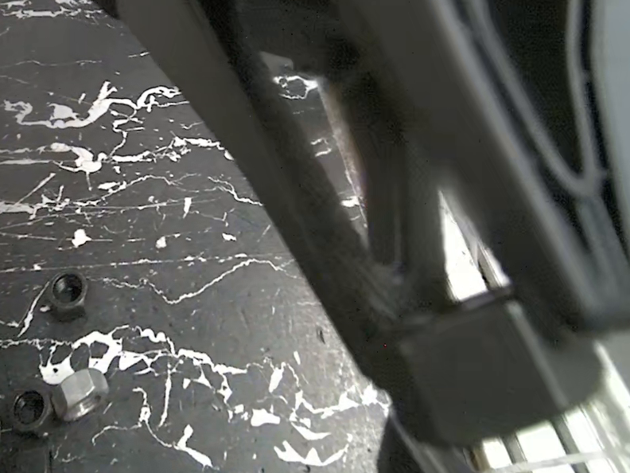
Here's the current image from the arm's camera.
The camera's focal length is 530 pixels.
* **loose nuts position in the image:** (82, 395)
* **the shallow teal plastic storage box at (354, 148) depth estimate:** no shallow teal plastic storage box in this image
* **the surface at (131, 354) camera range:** 28.7cm
